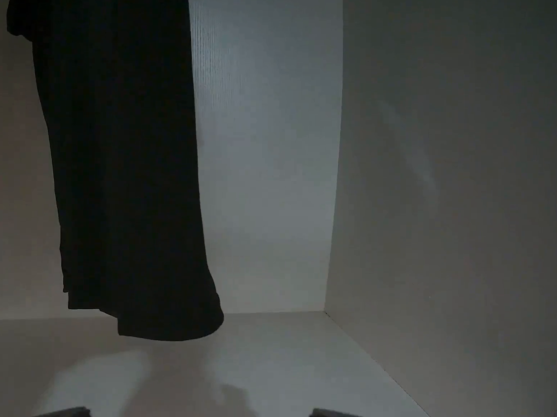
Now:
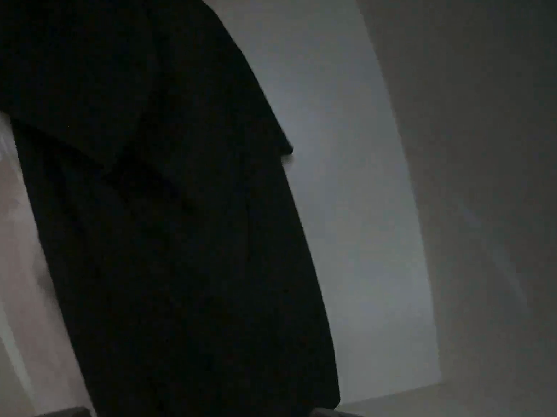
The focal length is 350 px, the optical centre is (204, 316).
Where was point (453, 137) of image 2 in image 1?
[381, 51]
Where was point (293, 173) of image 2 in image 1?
[220, 52]
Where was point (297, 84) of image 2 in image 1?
out of view
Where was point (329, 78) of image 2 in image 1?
out of view
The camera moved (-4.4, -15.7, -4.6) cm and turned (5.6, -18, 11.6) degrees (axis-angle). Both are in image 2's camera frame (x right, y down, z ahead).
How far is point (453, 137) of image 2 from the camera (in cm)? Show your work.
Match in image 1: (381, 51)
Lens distortion: too large to triangulate
Depth by eye ≈ 45.2 cm
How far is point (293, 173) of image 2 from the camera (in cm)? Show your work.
Match in image 1: (220, 52)
Lens distortion: too large to triangulate
Depth by eye ≈ 62.8 cm
